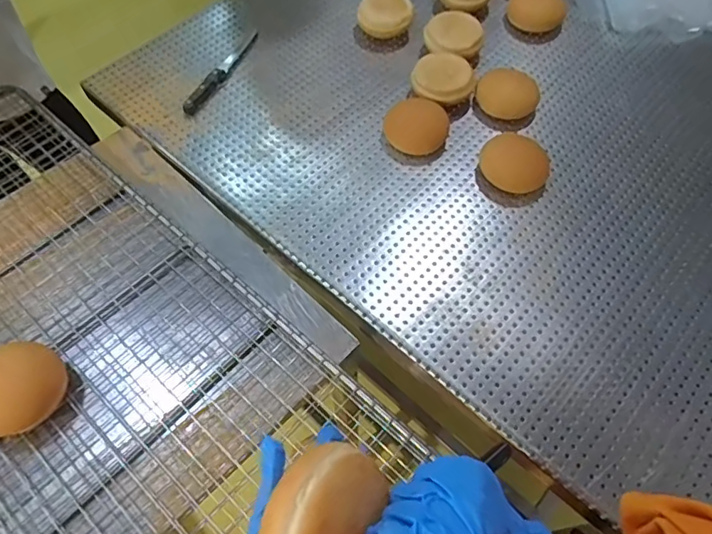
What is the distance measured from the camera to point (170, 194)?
2.422 feet

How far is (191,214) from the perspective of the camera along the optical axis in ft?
2.358

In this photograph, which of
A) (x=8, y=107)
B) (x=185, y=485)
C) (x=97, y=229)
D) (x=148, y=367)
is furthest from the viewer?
(x=8, y=107)

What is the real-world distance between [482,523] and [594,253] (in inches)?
20.19

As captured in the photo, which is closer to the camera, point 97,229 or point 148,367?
point 148,367

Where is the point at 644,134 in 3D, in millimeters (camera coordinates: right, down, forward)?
(465, -213, 827)

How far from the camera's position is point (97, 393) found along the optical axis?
59.2 centimetres

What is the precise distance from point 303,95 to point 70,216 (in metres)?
0.397

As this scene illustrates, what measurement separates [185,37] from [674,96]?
837 mm

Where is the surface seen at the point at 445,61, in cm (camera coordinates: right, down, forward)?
(13.7, -31.4, 79.1)

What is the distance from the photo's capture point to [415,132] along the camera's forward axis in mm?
779

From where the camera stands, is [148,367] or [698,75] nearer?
[148,367]

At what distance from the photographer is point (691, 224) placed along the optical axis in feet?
2.374

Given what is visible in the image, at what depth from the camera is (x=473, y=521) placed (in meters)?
0.283

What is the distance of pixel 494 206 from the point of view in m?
0.737

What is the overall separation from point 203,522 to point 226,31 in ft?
2.541

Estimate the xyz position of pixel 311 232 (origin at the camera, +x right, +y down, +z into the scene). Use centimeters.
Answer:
(-6.0, -4.7, 70.4)

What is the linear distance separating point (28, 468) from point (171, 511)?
0.161 metres

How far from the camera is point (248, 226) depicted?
715mm

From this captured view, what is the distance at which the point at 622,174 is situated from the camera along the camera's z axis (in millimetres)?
784

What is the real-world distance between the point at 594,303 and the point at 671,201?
23.7 cm

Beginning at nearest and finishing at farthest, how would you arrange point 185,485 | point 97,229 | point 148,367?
1. point 185,485
2. point 148,367
3. point 97,229

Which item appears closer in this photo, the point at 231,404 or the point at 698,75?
the point at 231,404
